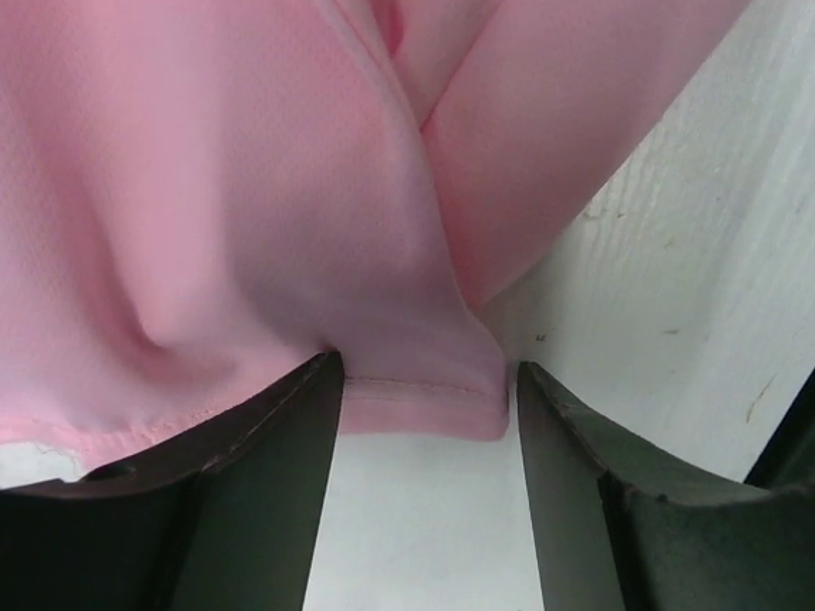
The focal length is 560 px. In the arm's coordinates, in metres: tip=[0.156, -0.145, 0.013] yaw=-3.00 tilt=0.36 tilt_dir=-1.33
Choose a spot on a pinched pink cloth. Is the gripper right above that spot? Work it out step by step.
Pinched pink cloth: at (266, 163)
Going straight down, the gripper lands at: (427, 371)
Offset right in the picture ≈ -0.030 m
Offset up in the picture ≈ 0.059 m
Picture right, in the arm's axes = (cos(yaw), sin(yaw)) = (cos(-3.00), sin(-3.00)) = (-0.990, -0.141)
Picture up, in the arm's axes = (-sin(yaw), cos(yaw)) = (0.141, -0.990)
Move = offset right × picture right + offset up × picture up = -0.030 × (-0.990, -0.141) + 0.059 × (0.141, -0.990) = (0.038, -0.054) m
Goal = tip + move = (0.156, -0.145) + (0.038, -0.054) = (0.194, -0.199) m
Length of the move = √(0.038² + (-0.054)²) = 0.066 m
Lined up (within 0.02 m)? 0.066 ≥ 0.02, so no
